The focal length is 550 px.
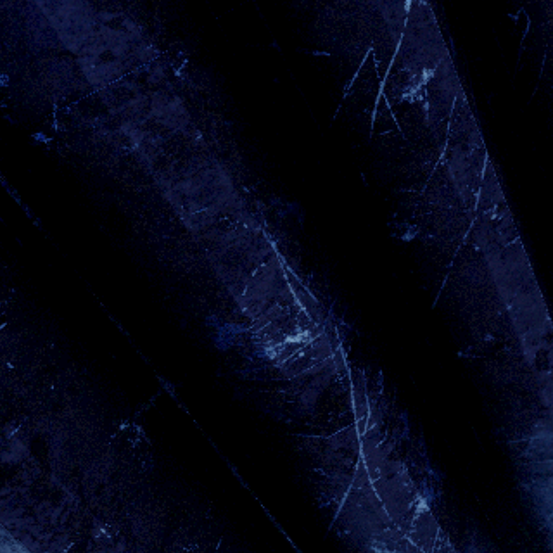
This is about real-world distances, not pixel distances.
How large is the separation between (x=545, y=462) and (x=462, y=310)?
583 millimetres

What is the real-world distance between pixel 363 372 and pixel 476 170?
0.49 metres

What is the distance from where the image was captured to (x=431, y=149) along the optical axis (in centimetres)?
108

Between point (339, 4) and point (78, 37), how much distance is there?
0.46 metres

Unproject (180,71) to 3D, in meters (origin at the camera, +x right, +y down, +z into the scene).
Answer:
(-0.16, -0.34, 0.87)

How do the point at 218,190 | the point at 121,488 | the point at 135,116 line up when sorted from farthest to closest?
1. the point at 121,488
2. the point at 218,190
3. the point at 135,116

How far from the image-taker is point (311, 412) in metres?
1.16

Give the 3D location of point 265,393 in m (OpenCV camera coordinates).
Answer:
(-0.02, 0.22, 1.16)

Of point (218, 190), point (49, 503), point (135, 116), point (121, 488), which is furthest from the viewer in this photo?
point (121, 488)

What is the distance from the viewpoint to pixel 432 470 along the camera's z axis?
4.74 feet

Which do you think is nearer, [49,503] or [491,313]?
[49,503]

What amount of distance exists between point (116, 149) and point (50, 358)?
389 mm

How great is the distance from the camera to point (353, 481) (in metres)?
1.27

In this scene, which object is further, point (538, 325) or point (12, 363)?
point (538, 325)

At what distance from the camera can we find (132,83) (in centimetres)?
83

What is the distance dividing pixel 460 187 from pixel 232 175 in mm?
494

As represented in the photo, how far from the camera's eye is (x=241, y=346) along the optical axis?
3.58ft

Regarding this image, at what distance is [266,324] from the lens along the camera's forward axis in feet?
3.46

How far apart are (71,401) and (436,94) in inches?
34.6

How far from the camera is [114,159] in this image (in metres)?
0.89

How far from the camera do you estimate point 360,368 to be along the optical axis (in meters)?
1.22

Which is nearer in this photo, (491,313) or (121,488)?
(121,488)

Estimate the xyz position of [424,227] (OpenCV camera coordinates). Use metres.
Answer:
(0.33, -0.12, 1.20)
